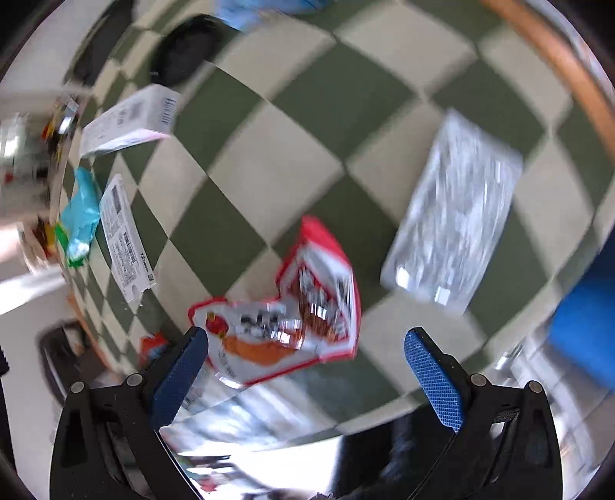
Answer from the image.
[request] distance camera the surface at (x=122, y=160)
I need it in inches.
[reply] Roughly 8.3 in.
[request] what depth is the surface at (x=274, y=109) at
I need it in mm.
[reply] The surface at (x=274, y=109) sits about 145 mm away.
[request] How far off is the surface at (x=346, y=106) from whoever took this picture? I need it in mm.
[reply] Maybe 130 mm.
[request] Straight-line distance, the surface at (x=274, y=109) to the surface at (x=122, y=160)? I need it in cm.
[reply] Around 22.0 cm, point to point.
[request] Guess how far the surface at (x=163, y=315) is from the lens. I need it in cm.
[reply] About 23.4 cm.
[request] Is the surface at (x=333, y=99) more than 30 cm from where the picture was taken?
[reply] No.
